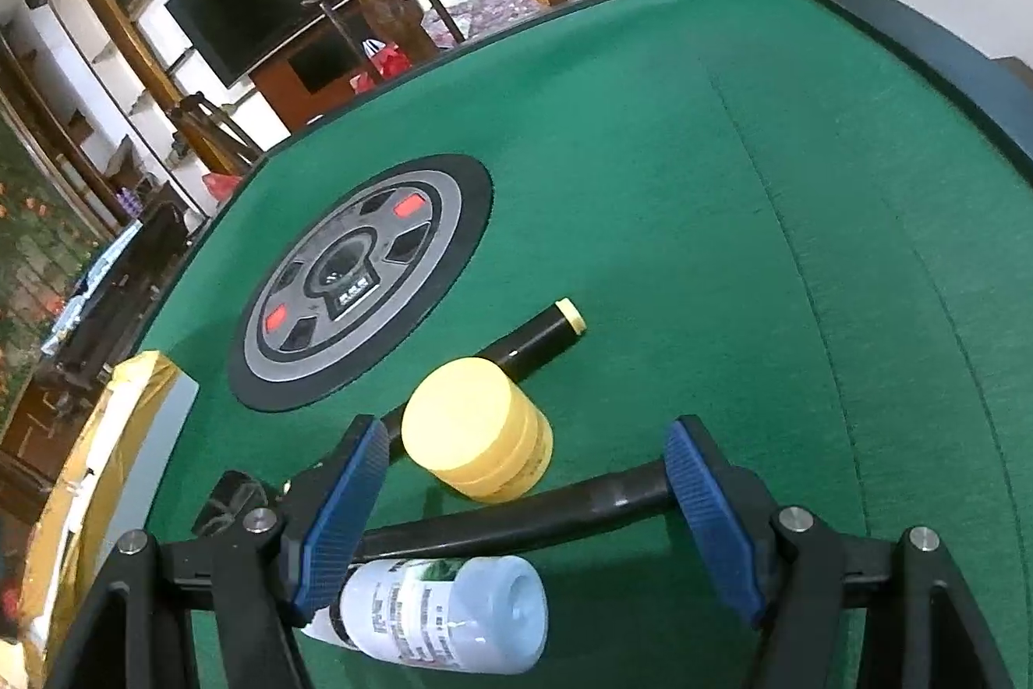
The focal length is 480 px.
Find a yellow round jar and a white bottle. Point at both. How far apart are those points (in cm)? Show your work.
Yellow round jar: at (478, 437), depth ≈ 13.3 cm
White bottle: at (450, 612), depth ≈ 9.7 cm
Difference in the image plane ≈ 3.7 cm
Depth difference = 13.3 - 9.7 = 3.6 cm
Total distance = √(difference in the image plane² + depth difference²) = √(3.7² + 3.6²) = 5.2 cm
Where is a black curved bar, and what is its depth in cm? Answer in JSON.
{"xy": [528, 528], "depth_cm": 12.4}
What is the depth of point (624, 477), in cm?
12.4
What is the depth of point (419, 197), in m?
0.324
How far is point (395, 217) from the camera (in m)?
0.319
